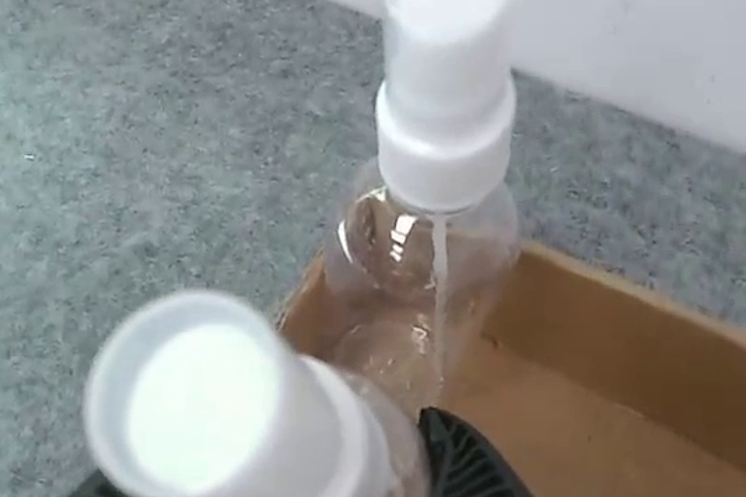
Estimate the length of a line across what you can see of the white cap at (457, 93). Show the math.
Actual span: about 2.2 cm
Endpoints: (379, 93), (514, 93)
Apparent span = 514 - 379 = 135 px
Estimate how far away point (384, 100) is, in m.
0.106
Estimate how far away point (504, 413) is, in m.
0.208
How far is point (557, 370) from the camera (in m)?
0.212
